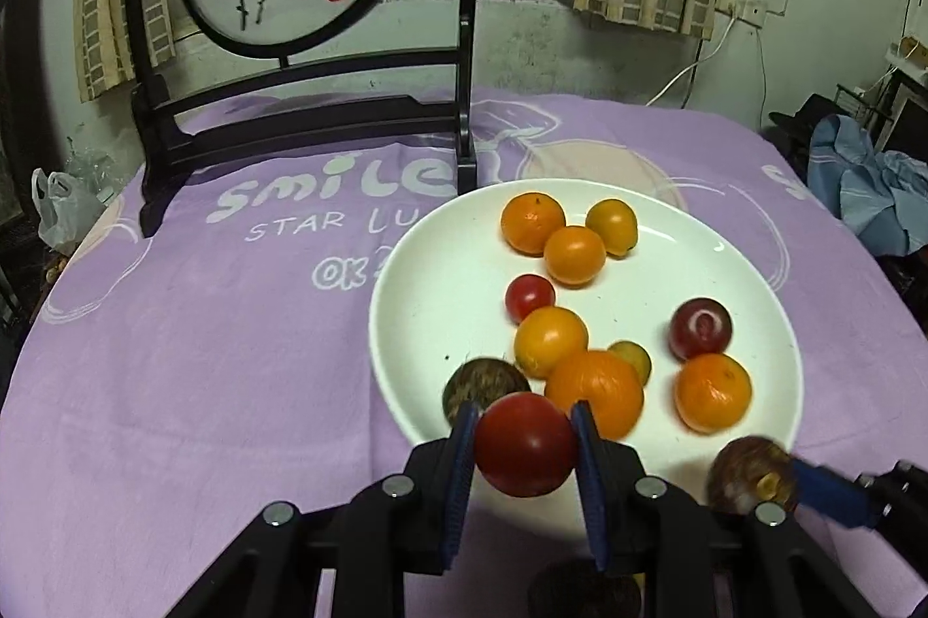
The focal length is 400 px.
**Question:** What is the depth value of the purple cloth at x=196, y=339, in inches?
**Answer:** 7.8 in

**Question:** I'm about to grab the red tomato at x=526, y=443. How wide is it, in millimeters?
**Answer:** 30 mm

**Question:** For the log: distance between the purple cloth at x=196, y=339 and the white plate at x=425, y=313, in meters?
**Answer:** 0.161 m

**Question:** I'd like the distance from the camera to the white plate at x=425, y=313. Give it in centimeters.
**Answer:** 22.6 cm

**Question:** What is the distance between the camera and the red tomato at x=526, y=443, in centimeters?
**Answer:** 10.2 cm

